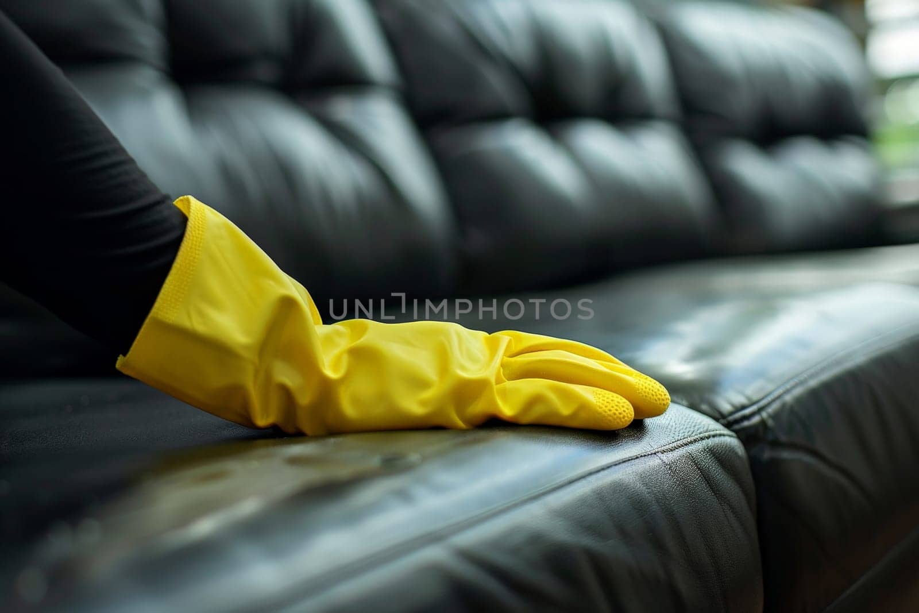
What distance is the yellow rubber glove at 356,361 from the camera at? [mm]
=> Approx. 594 mm.
